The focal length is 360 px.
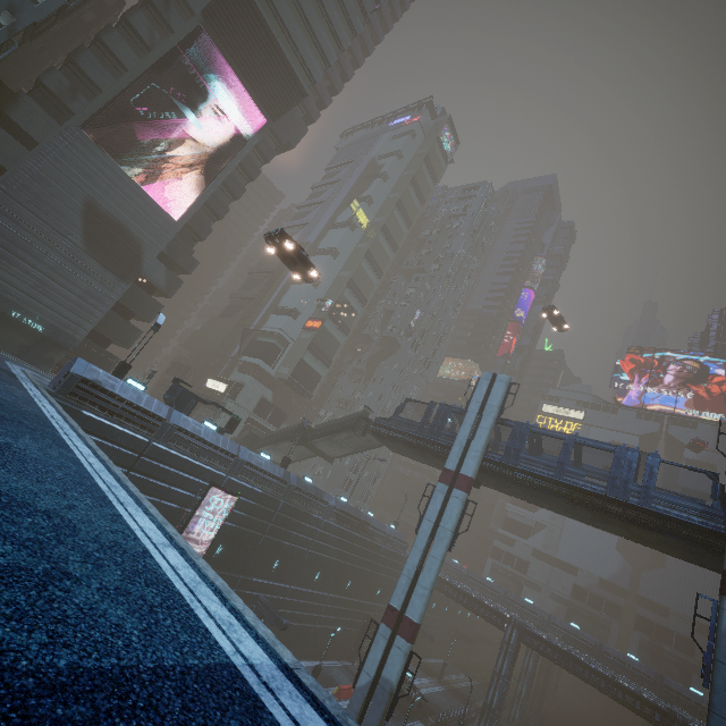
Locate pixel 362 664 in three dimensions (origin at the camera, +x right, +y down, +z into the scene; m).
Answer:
(-0.03, 17.75, 21.39)

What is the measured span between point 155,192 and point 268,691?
55406 mm

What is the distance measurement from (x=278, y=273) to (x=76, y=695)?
61959 mm

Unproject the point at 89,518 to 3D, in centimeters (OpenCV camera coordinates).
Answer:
(-421, 240, 558)

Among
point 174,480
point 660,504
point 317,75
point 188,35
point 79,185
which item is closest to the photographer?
point 660,504

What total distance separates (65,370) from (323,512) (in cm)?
2354

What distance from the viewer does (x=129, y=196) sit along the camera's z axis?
28.2 metres

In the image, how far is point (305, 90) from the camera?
35156 millimetres

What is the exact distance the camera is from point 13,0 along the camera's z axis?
23375 millimetres

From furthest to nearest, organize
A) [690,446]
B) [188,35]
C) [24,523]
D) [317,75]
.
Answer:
[690,446], [188,35], [317,75], [24,523]

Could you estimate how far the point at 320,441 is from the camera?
116ft

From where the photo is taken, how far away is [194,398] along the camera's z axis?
25750 mm

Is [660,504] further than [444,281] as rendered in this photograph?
No

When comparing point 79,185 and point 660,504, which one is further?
point 79,185

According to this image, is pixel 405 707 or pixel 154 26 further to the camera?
pixel 405 707

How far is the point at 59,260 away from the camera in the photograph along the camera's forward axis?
2566 centimetres

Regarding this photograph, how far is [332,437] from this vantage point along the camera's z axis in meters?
34.8

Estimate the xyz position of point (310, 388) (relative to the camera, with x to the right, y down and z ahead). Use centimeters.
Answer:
(-765, 370, 5266)

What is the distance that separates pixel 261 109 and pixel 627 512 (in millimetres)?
43653

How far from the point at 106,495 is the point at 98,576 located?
3525 millimetres

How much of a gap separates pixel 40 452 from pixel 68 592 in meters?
5.45

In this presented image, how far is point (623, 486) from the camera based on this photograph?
67.6 ft

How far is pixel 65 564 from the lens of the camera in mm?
4059
